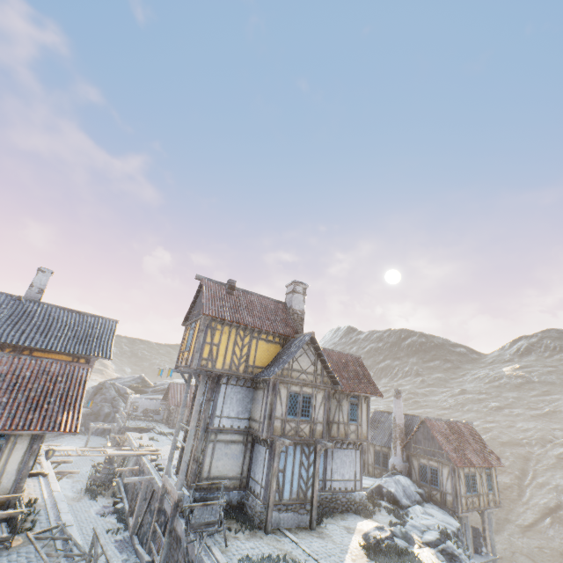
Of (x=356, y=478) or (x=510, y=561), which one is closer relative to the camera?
(x=356, y=478)

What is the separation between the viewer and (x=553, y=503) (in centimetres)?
3666

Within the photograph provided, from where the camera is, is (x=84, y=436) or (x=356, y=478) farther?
(x=84, y=436)

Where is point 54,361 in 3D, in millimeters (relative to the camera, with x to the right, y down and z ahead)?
(-12161, 4305, 15055)

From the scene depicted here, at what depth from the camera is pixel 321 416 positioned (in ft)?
55.3

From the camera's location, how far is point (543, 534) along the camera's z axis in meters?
33.1

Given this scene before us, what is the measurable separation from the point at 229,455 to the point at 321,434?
5421mm

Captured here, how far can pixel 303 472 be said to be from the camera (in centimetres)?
1558

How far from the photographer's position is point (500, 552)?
3172cm

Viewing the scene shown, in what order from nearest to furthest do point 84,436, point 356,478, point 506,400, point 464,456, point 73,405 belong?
point 73,405 < point 356,478 < point 464,456 < point 84,436 < point 506,400

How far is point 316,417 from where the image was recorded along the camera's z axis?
1667 centimetres

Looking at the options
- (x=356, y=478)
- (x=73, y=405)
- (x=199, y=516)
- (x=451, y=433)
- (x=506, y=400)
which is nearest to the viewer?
(x=199, y=516)

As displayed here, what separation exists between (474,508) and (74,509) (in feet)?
96.9

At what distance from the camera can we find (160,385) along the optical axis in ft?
203

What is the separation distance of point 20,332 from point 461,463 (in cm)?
3157

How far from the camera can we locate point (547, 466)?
43.5m

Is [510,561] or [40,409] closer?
[40,409]

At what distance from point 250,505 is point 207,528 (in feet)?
11.5

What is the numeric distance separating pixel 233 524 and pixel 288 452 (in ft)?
13.4

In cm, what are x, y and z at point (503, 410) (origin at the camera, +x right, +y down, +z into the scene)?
(5213, 3024, 6606)

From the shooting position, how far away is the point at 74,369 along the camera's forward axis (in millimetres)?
15469

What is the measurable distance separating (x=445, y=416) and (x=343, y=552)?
229 ft

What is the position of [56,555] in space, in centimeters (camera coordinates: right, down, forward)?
(-777, 948, 973)
